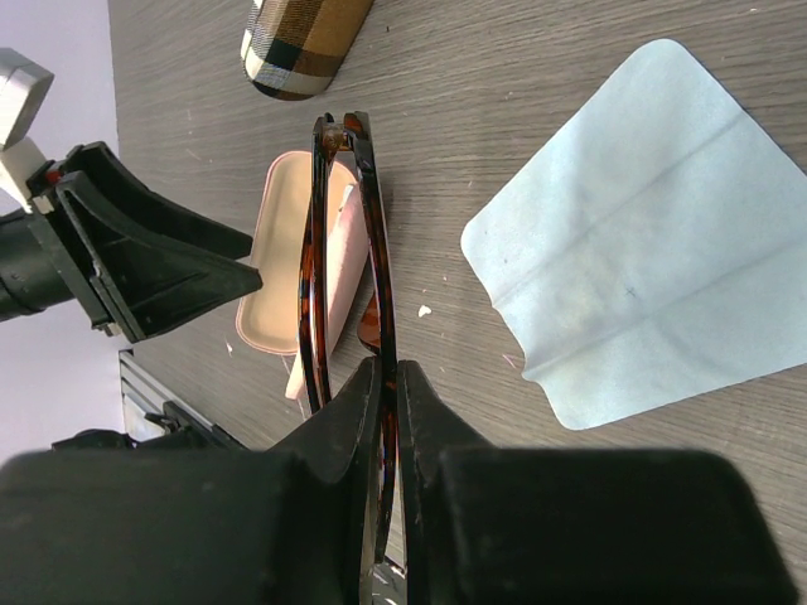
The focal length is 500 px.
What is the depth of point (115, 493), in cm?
3.2
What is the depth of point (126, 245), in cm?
27.5
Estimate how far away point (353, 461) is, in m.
0.072
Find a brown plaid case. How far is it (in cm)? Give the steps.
Position in the image: (298, 40)
Opposite edges: (241, 49), (348, 49)
Size in the image = 348 − 241 = 107 px
True size ≈ 6.7 cm
Distance = focal length × true size / size in the image = 500 × 6.7 / 107 = 31.3 cm
